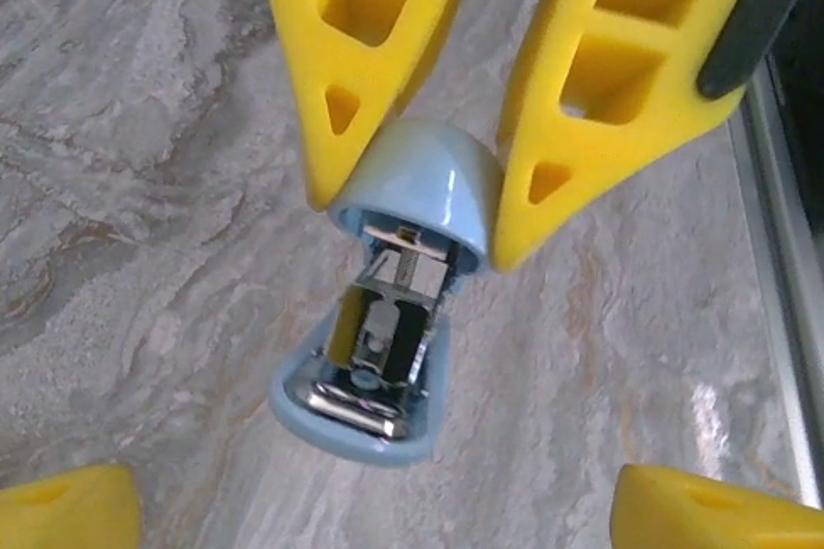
Guess how far the stapler located at [374, 385] is from the lens. I need it in metres. Tell me briefly.
Around 0.100 metres.
vertical offset, wrist-cam image, gripper line to the stapler located at [374, 385]
I need it in metres. Answer in a sentence.
Move 0.011 metres up.
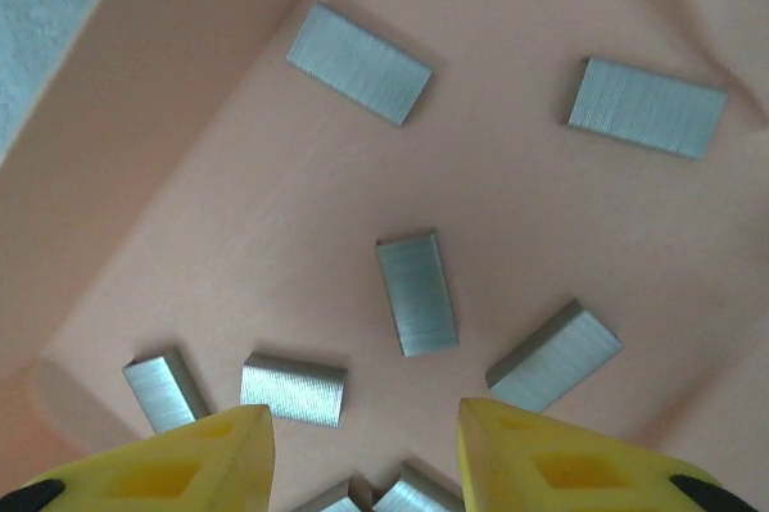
Guess how far the tray located at [180, 158] is from the lens. I need it in metres. Tell me briefly.
Around 0.109 metres.
vertical offset, wrist-cam image, gripper line to the staples located at [419, 293]
I need it in metres. Answer in a sentence.
Move 0.015 metres up.
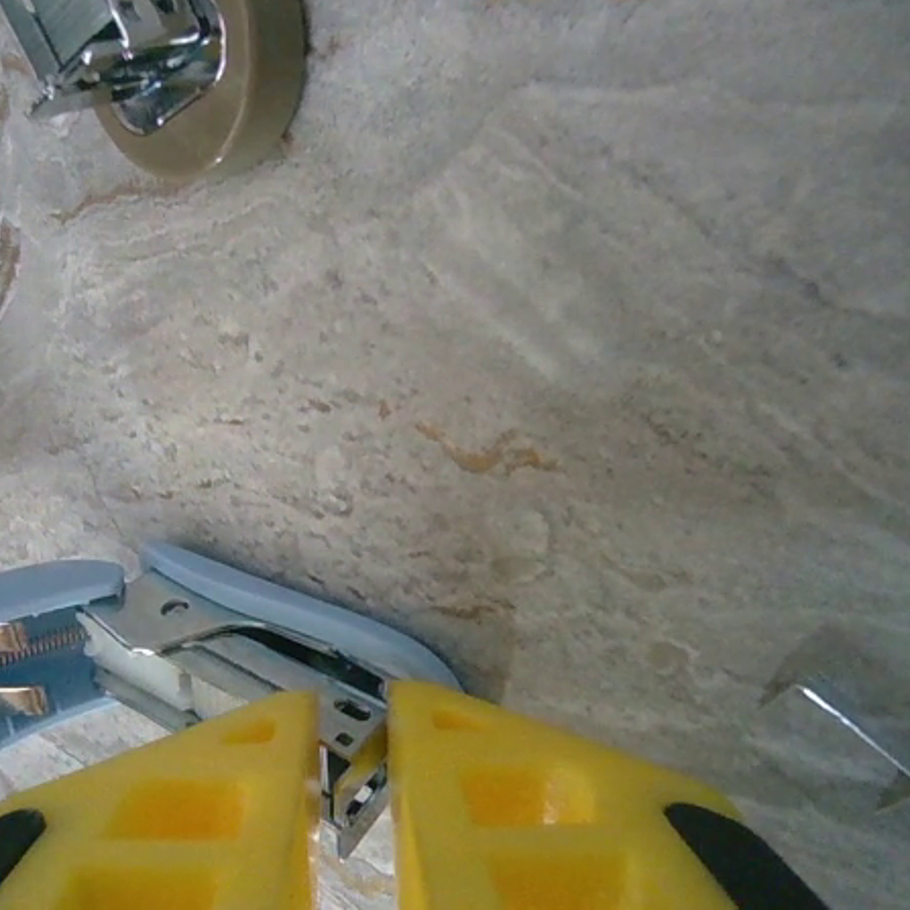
Guess how far the silver inner rail located at [226, 650] is from the lens. I need it in metres. Tell me briefly.
Around 0.108 metres.
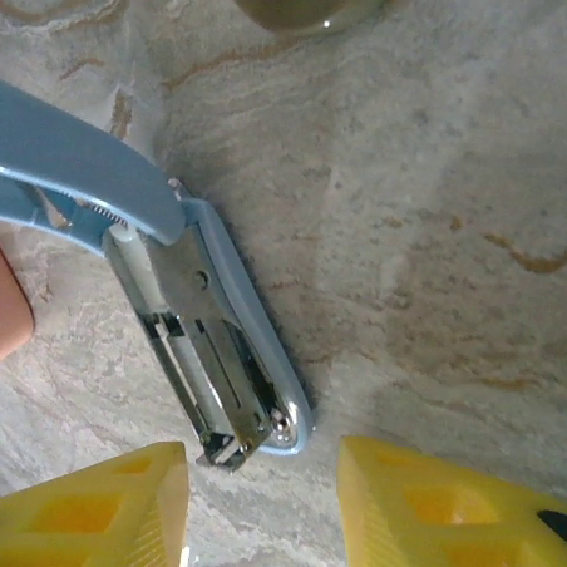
Guess how far the stapler located at [218, 351] is from the lens. I need it in metres. Tell me briefly.
Around 0.095 metres.
